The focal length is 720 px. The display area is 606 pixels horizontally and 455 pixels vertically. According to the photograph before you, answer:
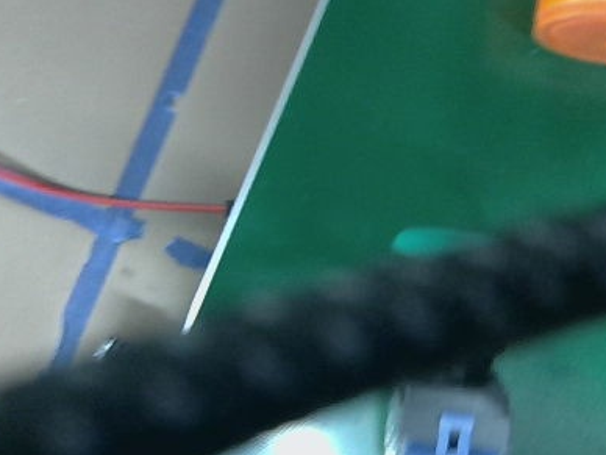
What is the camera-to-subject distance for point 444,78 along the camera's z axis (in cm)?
20.8

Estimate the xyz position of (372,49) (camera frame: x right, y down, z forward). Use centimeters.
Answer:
(2.0, -5.1, 20.8)

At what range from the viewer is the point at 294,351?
19.1 cm

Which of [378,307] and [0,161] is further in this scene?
[0,161]

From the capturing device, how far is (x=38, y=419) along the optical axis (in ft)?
0.558

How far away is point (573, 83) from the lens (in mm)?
206

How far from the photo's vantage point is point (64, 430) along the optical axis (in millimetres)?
167

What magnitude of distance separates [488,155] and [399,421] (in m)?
0.080

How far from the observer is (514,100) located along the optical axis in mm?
207

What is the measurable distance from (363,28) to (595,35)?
0.064 metres

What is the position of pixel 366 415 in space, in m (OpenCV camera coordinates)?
(0.019, 0.055, 0.211)

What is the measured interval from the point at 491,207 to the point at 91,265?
15.7 cm

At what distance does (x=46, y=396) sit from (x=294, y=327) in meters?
0.063

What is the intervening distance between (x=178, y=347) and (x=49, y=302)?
108mm

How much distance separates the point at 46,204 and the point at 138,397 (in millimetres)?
132

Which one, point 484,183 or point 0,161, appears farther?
point 0,161

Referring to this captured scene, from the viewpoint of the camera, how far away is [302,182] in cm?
21.0

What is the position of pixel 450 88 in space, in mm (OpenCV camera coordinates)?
(43, -40, 208)

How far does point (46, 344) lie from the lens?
0.286 meters

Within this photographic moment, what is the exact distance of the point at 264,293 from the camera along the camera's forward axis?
21.0 centimetres

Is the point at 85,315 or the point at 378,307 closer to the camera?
the point at 378,307
